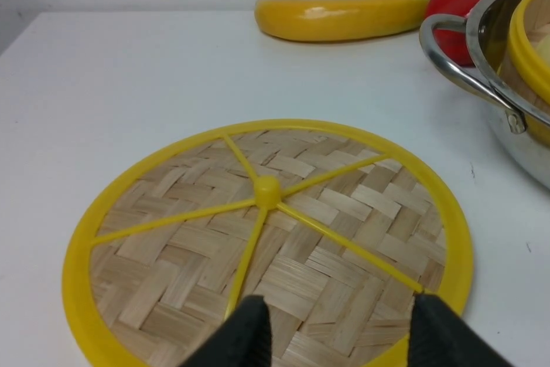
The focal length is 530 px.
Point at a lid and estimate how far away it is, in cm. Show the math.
Position in the image: (288, 210)
Edges: (66, 261), (471, 261)
Size in pixels = 471 − 66 = 405 px
True size ≈ 21.3 cm
Distance = focal length × true size / size in pixels = 530 × 21.3 / 405 = 27.9 cm
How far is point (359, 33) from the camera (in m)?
0.479
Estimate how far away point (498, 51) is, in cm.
37.3
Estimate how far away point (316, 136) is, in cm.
35.5
